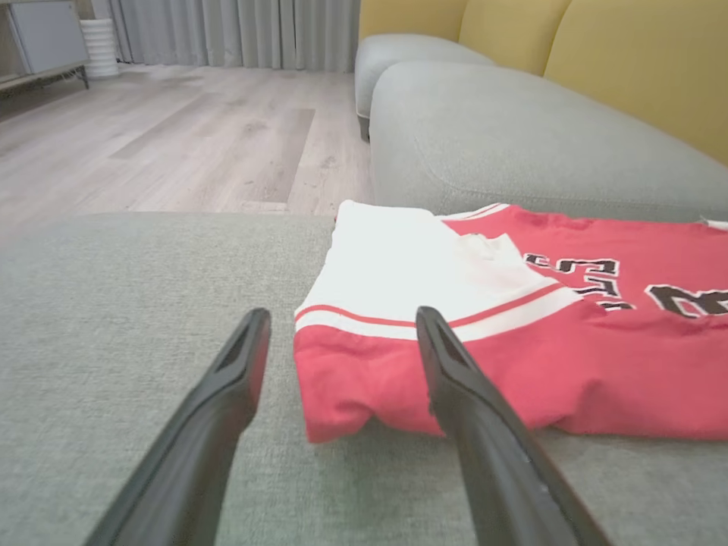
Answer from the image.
Depth to the garment @ 615,341, please. (Unit: inches)
=> 7.2
Depth to the point at 575,300, please. (Unit: inches)
=> 7.8
Depth to the point at 35,158, please. (Unit: inches)
=> 51.2
Depth to the point at 84,76, please. (Unit: inches)
=> 86.4
Depth to the point at 122,173, please. (Unit: inches)
=> 48.7
Depth to the point at 105,461, please. (Unit: inches)
=> 5.2
